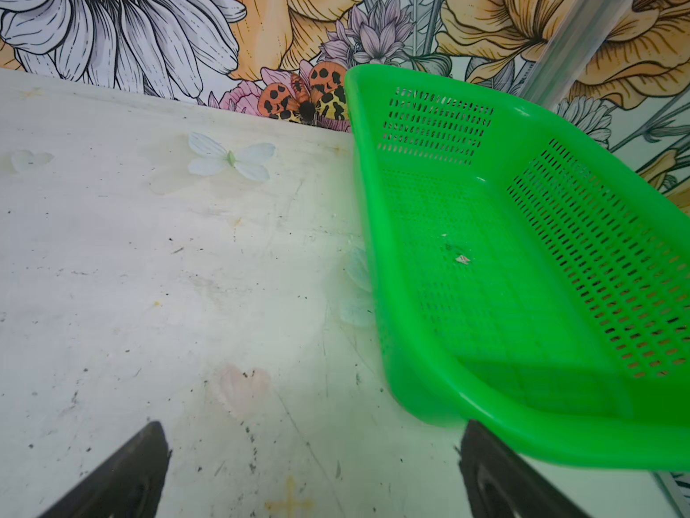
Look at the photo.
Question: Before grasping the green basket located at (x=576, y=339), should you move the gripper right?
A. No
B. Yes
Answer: B.

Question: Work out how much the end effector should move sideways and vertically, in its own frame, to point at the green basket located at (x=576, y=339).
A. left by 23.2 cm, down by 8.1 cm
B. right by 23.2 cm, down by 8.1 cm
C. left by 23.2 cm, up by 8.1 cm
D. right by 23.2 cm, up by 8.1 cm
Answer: B.

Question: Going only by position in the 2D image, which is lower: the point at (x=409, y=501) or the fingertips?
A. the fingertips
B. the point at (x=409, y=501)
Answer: B.

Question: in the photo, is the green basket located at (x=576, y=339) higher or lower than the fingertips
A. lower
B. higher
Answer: B.

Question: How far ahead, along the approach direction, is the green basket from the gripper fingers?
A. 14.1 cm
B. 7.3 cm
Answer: A.

